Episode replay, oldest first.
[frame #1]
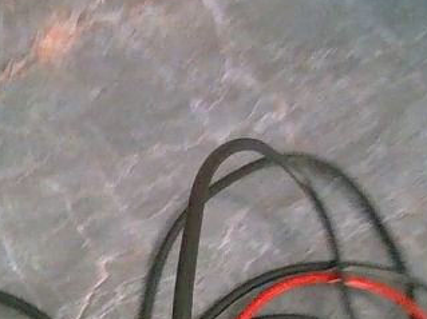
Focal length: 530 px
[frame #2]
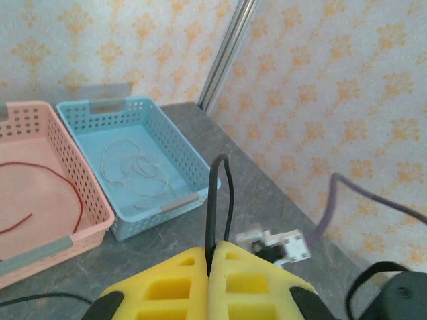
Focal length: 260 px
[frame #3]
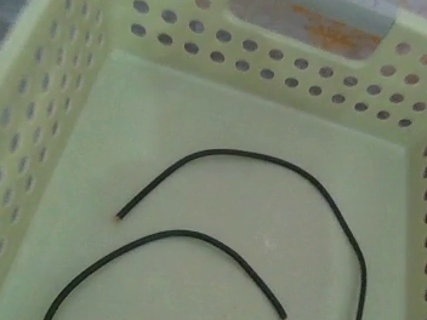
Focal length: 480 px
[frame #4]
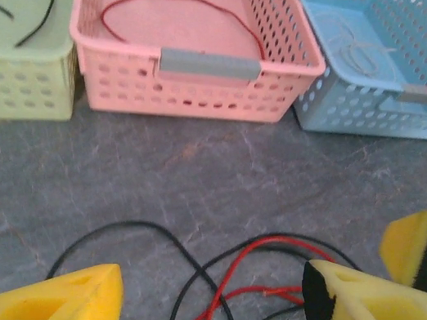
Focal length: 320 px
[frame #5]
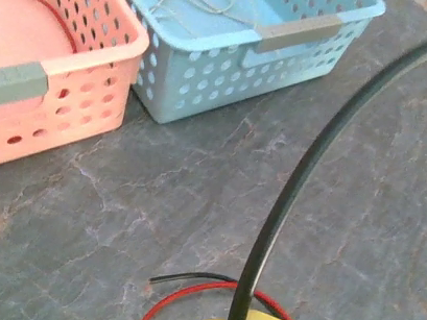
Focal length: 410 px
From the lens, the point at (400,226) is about 31.5 cm away.
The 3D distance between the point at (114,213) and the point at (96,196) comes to 1.7 cm.
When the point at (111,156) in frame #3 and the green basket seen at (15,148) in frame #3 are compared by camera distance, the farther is the point at (111,156) in frame #3.
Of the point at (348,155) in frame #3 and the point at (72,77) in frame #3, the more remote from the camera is the point at (348,155) in frame #3.
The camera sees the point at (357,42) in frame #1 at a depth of 22.6 cm.
